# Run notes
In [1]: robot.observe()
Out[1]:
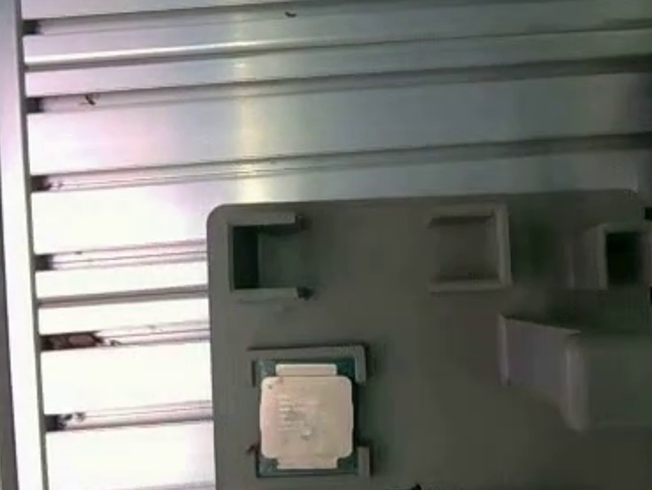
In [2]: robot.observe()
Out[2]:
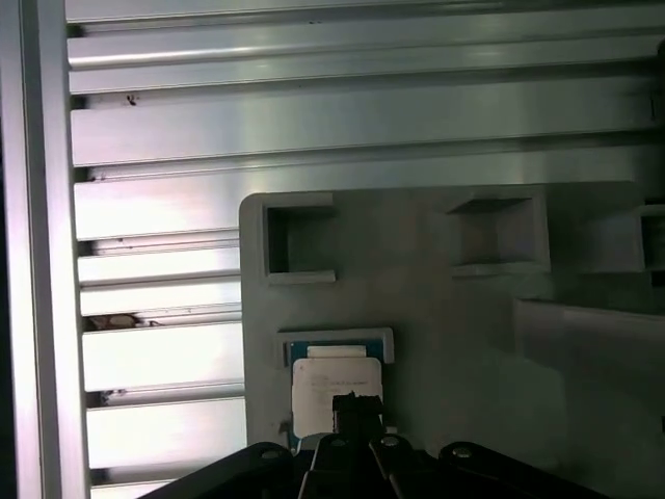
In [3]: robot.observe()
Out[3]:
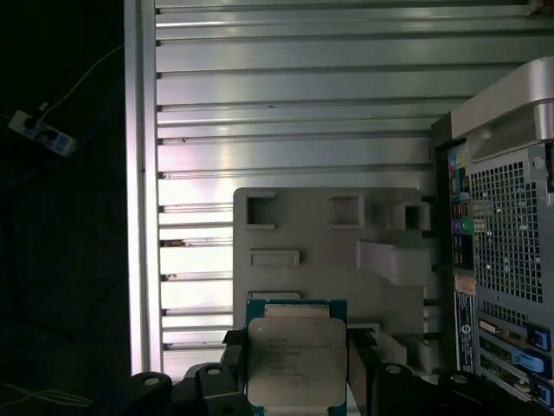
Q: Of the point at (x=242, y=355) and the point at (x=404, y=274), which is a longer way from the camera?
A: point at (x=404, y=274)
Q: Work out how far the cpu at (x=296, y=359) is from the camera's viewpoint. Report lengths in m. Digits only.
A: 0.141
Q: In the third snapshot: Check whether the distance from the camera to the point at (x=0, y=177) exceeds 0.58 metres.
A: Yes.
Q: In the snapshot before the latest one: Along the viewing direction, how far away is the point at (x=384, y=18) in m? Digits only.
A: 0.227
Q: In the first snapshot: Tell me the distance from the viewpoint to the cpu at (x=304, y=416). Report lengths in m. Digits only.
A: 0.327
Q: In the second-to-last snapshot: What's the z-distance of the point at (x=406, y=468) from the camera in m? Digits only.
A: 0.098
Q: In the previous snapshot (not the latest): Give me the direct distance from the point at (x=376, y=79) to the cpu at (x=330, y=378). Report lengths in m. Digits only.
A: 0.161
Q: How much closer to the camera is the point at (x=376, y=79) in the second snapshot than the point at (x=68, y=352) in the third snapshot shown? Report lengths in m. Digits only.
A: 0.969
